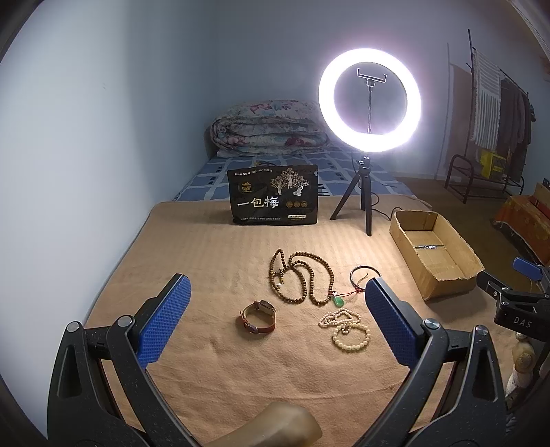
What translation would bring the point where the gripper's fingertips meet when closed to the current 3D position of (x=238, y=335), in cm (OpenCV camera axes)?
(-6.1, 15.9, 17.3)

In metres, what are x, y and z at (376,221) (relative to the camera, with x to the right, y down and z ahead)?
(0.303, 0.014, 0.584)

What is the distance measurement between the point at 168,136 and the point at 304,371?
2.814ft

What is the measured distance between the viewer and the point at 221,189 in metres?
0.821

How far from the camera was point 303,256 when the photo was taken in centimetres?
47.0

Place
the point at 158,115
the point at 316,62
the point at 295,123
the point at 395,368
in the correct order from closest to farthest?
the point at 395,368
the point at 158,115
the point at 295,123
the point at 316,62

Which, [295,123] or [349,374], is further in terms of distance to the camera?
[295,123]

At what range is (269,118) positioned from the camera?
111.9cm

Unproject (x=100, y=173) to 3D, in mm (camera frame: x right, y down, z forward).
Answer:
(-425, -106, 375)

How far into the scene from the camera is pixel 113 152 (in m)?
0.420

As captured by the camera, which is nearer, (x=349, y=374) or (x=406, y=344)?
(x=406, y=344)

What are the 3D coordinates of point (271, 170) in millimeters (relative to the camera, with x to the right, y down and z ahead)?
(-10, -120, 535)

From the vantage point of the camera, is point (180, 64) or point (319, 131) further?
point (319, 131)

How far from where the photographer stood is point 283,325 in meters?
0.321

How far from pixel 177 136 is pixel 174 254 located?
57.6cm

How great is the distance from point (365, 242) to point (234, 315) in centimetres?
35.9

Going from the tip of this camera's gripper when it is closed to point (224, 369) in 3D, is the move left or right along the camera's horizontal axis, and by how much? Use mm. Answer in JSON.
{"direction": "left", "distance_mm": 76}

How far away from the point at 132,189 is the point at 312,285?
553mm

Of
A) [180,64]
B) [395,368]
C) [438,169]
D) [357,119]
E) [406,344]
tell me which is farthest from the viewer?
[438,169]

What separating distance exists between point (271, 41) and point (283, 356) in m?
1.811

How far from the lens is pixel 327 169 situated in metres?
1.025

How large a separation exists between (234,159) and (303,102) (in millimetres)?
529

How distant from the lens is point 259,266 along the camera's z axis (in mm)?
447

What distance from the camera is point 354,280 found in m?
0.398

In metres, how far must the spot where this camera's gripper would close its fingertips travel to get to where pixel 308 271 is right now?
0.316

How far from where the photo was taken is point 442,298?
1.041 ft

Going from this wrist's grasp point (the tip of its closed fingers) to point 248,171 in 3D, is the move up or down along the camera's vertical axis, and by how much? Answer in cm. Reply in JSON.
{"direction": "up", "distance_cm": 15.3}
